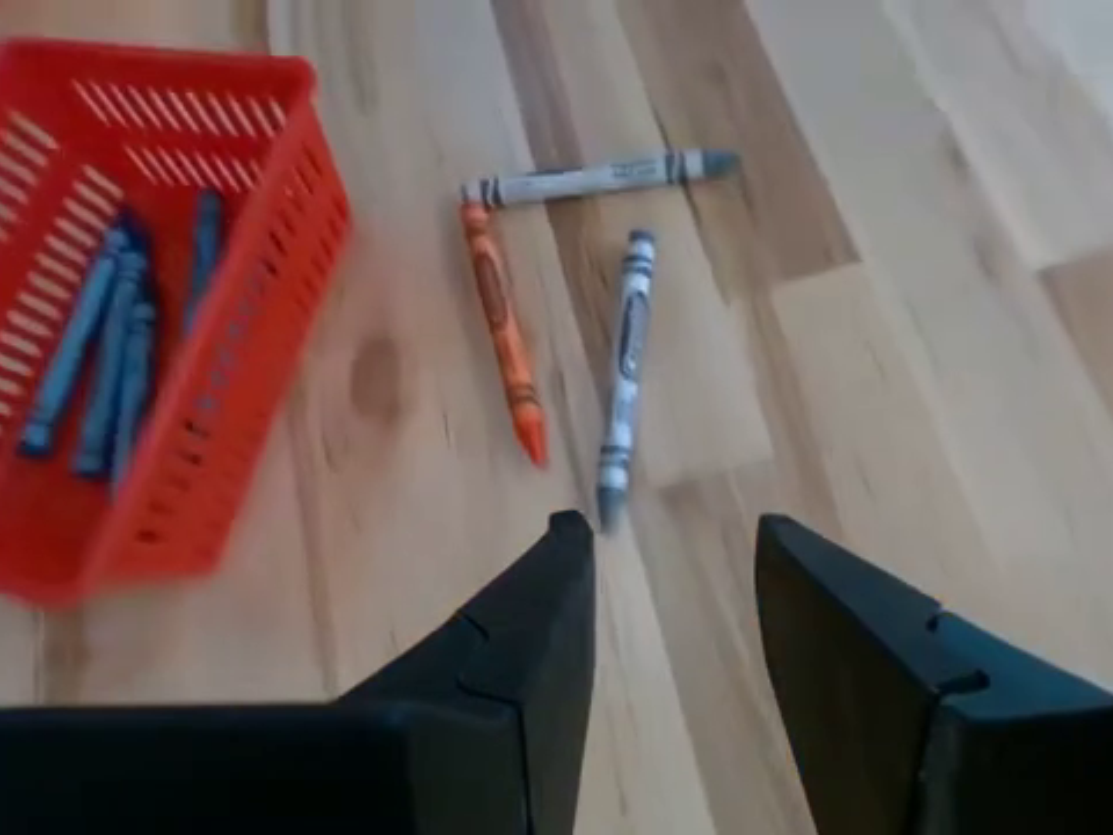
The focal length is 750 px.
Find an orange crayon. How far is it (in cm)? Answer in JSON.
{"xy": [502, 330], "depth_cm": 22.7}
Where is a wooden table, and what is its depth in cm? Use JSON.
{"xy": [972, 349], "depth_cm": 21.2}
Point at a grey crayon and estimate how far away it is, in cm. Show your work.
Location: (622, 369)
Opposite edges: (607, 532), (642, 233)
Size in the image = √((642 - 607)² + (532 - 233)²) = 301 px
Physical size ≈ 9.2 cm
Depth = focal length · physical size / size in the image = 750 · 9.2 / 301 = 22.9 cm
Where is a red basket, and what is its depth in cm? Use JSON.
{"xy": [230, 441], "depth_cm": 21.0}
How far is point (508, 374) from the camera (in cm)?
22.2
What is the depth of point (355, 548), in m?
0.217
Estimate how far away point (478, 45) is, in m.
0.278
